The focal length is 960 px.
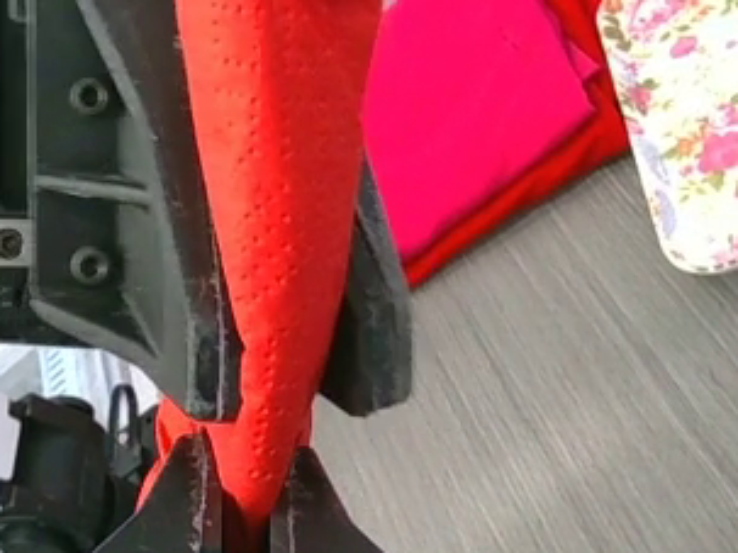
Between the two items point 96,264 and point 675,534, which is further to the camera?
point 675,534

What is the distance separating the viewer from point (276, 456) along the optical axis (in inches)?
4.39

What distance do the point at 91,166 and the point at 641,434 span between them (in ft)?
1.15

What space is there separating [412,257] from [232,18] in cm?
47.8

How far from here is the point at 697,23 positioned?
0.55 m

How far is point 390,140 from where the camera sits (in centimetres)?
61.9

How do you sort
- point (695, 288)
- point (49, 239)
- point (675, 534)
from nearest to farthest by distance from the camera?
1. point (49, 239)
2. point (675, 534)
3. point (695, 288)

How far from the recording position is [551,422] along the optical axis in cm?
48.5

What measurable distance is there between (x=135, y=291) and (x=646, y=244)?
0.39 m

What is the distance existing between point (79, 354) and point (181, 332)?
0.66m

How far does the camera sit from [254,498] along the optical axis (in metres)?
0.11

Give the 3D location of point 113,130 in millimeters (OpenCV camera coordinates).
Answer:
(-46, -26, 171)

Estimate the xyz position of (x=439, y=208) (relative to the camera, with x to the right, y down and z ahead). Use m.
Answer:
(0.039, -0.039, 0.563)

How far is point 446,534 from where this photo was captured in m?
0.48

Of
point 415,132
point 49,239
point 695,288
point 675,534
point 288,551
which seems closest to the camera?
point 288,551

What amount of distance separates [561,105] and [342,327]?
447mm

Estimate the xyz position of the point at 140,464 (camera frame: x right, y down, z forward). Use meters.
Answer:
(-0.151, 0.123, 0.611)

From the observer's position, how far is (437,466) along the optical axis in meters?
0.51

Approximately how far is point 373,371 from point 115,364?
24.47 inches

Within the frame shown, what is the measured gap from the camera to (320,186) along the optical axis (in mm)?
103

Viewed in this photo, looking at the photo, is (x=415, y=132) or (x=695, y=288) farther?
(x=415, y=132)

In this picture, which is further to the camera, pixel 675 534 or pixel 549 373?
pixel 549 373

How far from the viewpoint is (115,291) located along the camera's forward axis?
0.571ft
